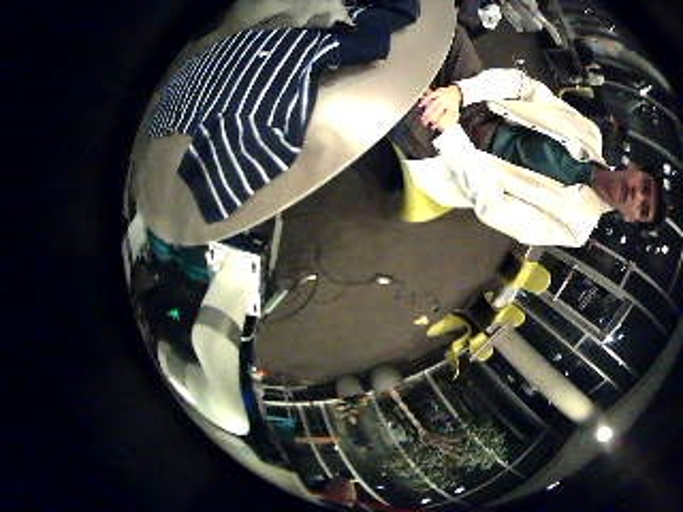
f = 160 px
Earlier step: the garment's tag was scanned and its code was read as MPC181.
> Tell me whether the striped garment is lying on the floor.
No, it isn't.
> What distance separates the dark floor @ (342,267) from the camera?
112.4 cm
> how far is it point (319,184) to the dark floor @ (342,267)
105.7 cm
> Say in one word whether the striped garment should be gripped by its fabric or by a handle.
Fabric
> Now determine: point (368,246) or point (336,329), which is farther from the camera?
Point (336,329)
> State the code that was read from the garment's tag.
The code read from the tag was MPC181.
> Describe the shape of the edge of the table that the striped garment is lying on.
Curved and rounded
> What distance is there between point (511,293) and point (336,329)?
339.0 cm
